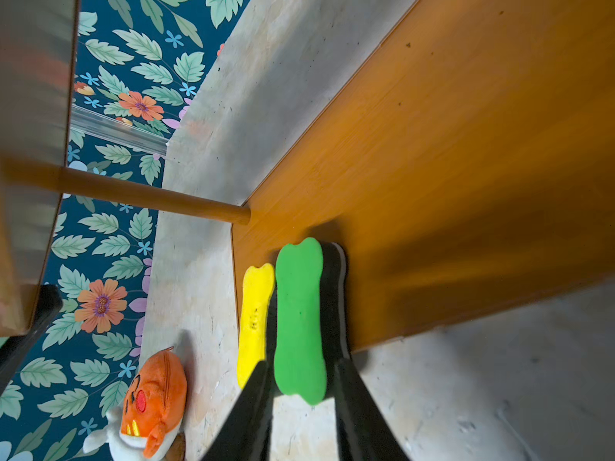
(1) Is the yellow eraser @ <253, 321> sitting left or right of the fingertips?
Solution: left
(2) Checking: how far is the yellow eraser @ <253, 321> from my camera right now? (in cm) Leave out the unit.
Solution: 16.0
(3) How much more forward travel do the fingers need to be level with the green eraser @ <298, 317>? (in cm) Leave out the unit.
Solution: 3.5
